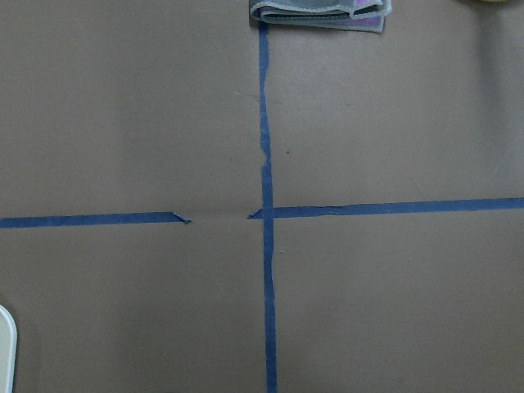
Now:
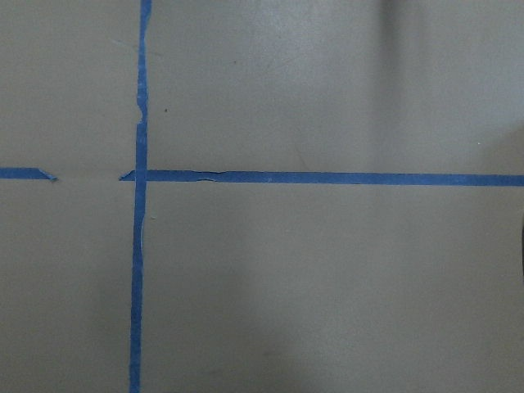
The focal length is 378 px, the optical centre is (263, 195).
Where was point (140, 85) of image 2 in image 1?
[263, 131]
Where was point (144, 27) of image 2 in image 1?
[263, 79]
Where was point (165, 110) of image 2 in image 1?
[287, 152]
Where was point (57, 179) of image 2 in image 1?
[191, 221]
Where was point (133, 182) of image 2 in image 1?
[261, 220]
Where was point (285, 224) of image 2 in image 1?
[407, 253]
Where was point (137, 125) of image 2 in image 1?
[262, 167]
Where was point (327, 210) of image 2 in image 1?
[446, 237]
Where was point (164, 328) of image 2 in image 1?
[298, 359]
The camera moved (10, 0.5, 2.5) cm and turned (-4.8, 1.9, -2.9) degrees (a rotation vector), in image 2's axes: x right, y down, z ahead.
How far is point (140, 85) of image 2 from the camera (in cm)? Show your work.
Same point in image 1: (263, 131)
Lens distortion: small
Without the rotation = (263, 131) rotated by (4.8, -1.9, 2.9) degrees = (254, 98)
Parallax in x = 254 - 140 = 114 px
Pixels from centre = 254 - 263 = -9 px
Depth = (focal length * move right - pixels from centre * move ahead) / parallax = (378 * 10 - (-9) * 2.5) / 114 = (3780 - (-22.5)) / 114 = 3802.5 / 114 = 33.4 cm
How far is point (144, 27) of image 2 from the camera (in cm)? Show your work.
Same point in image 1: (263, 79)
Lens distortion: small
Without the rotation = (263, 79) rotated by (4.8, -1.9, 2.9) degrees = (257, 43)
Parallax in x = 257 - 144 = 113 px
Pixels from centre = 257 - 263 = -6 px
Depth = (focal length * move right - pixels from centre * move ahead) / parallax = (378 * 10 - (-6) * 2.5) / 113 = (3780 - (-15)) / 113 = 3795 / 113 = 33.6 cm
